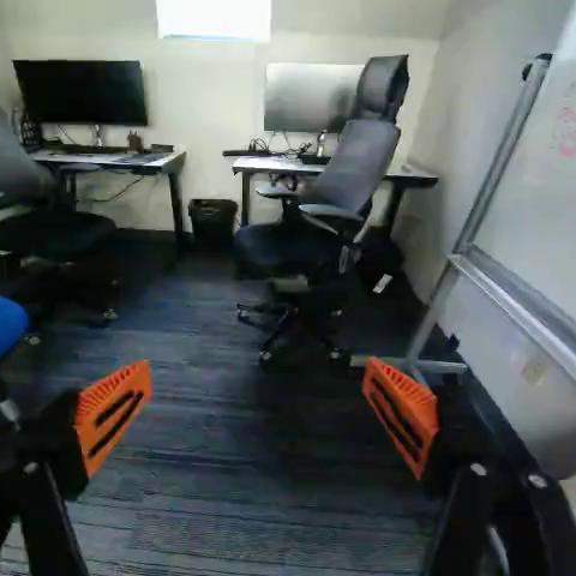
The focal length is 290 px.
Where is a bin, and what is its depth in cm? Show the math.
Location: (211, 223)
Edge pixels: (213, 199), (213, 249)
Size in pixels = 249 - 199 = 50 px
Physical size ~ 38.7 cm
Distance = focal length * physical size / size in pixels = 290 * 38.7 / 50 = 224.5 cm
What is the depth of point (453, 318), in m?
1.494
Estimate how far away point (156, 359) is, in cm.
142.7
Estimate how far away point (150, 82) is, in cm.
196.8
